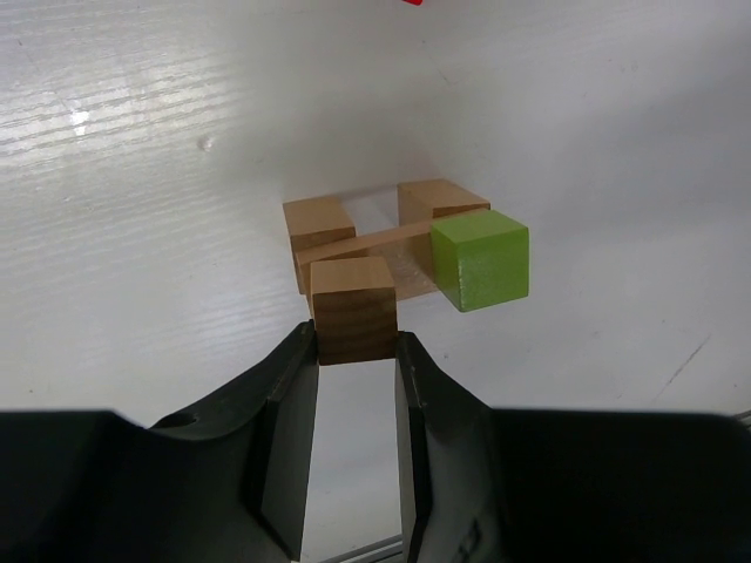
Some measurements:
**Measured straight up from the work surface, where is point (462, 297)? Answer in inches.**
3.4 inches

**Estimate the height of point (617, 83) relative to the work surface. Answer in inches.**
0.0 inches

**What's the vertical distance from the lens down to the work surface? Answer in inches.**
8.3 inches

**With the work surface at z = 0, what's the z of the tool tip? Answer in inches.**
3.3 inches

